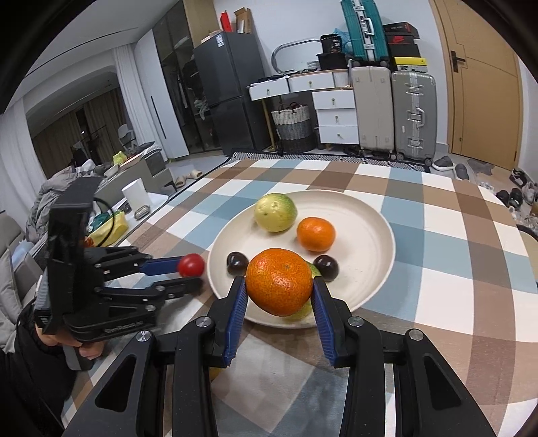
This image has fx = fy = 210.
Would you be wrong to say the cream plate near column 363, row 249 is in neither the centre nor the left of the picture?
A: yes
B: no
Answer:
B: no
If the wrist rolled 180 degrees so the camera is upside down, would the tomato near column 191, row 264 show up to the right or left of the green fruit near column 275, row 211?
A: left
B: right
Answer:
B: right
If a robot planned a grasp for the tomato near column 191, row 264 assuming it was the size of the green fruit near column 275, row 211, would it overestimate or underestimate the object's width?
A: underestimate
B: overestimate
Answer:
B: overestimate
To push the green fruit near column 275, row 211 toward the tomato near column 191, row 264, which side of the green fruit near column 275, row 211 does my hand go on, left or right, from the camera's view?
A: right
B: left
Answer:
A: right
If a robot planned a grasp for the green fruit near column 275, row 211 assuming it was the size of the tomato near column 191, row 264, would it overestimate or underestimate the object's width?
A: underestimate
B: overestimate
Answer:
A: underestimate
